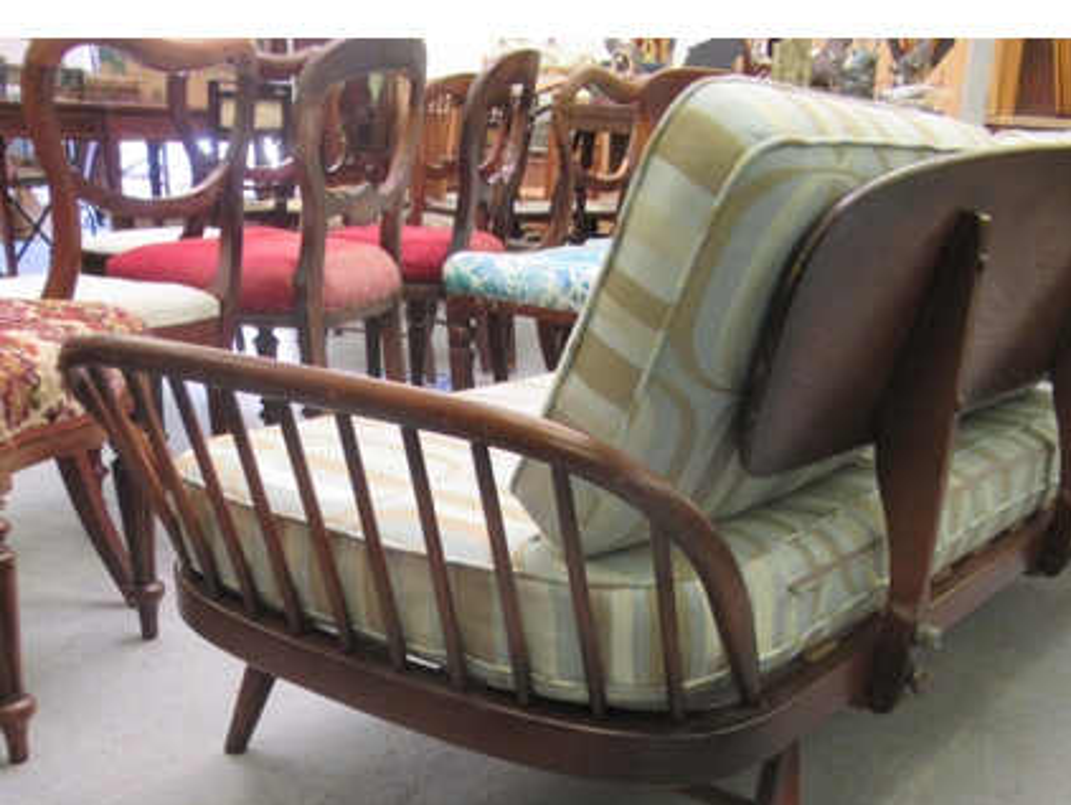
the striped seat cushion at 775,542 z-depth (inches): 93.5
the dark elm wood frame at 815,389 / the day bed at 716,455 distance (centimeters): 15.7
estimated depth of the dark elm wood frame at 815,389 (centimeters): 225.0
